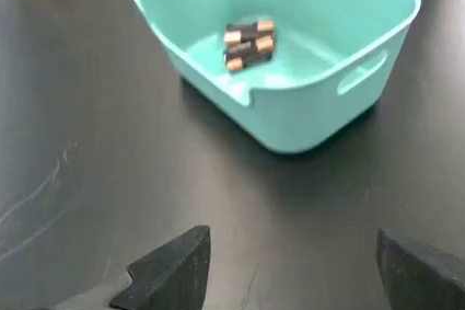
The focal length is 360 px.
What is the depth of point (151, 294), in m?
0.065
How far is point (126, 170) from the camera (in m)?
0.306
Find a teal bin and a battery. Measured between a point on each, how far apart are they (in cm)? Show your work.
Teal bin: pixel (297, 96), depth ≈ 22.9 cm
Battery: pixel (241, 32), depth ≈ 39.2 cm
Gap across the image ≈ 12.1 cm
Depth gap = 39.2 − 22.9 = 16.3 cm
Total distance = √(gap across the image² + depth gap²) = √(12.1² + 16.3²) = 20.3 cm
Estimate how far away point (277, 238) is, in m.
0.256
